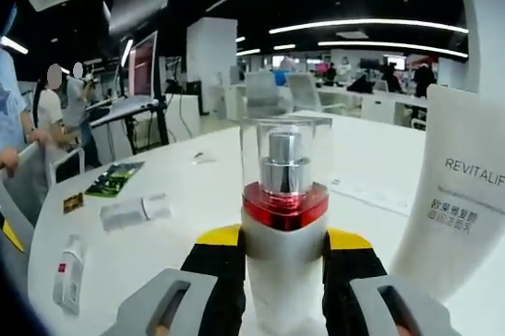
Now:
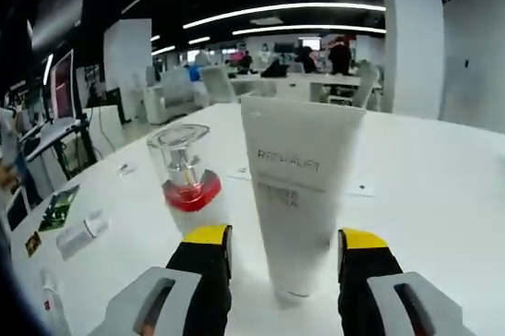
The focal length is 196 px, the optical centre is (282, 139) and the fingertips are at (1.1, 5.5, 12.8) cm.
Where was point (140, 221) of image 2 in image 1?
[209, 215]
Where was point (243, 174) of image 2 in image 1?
[335, 186]
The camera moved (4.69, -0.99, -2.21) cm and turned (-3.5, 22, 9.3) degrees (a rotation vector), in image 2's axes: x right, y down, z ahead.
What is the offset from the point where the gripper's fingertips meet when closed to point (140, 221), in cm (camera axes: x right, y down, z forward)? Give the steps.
Same point in image 1: (209, 215)
Lens distortion: too large to triangulate
Depth by eye: about 23.0 cm
Right of the camera: about -22.6 cm
Down from the camera: about 13.0 cm
From the fingertips = (right, down, depth) - fingertips = (-22.6, 13.0, 23.0) - (1.1, 5.5, 12.8) = (-23.7, 7.5, 10.2) cm
If I closed now, would that point be between the fingertips? no
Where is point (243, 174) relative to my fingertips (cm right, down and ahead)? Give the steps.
Same point in image 1: (335, 186)
Lens distortion: too large to triangulate
Depth by eye: about 37.4 cm
Right of the camera: about -7.7 cm
Down from the camera: about 6.8 cm
From the fingertips = (right, down, depth) - fingertips = (-7.7, 6.8, 37.4) - (1.1, 5.5, 12.8) = (-8.8, 1.3, 24.6) cm
If I closed now, would that point be between the fingertips? no
